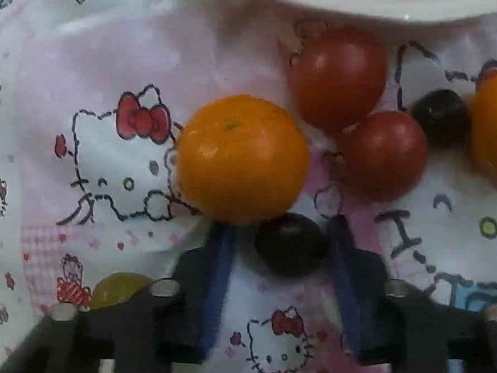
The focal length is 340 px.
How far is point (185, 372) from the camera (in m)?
0.103
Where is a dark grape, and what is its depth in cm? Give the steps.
Position in the image: (290, 244)
Opposite edges: (260, 259), (323, 233)
Size in pixels = sqrt((323 - 260)**2 + (259 - 233)**2) = 68 px
Physical size ~ 2.3 cm
Depth = focal length * physical size / size in pixels = 340 * 2.3 / 68 = 11.5 cm
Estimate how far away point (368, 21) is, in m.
0.130
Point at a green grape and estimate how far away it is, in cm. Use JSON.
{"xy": [118, 289], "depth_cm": 10.3}
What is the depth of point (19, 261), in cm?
10.4
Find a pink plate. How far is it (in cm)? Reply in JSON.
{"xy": [489, 1], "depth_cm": 10.9}
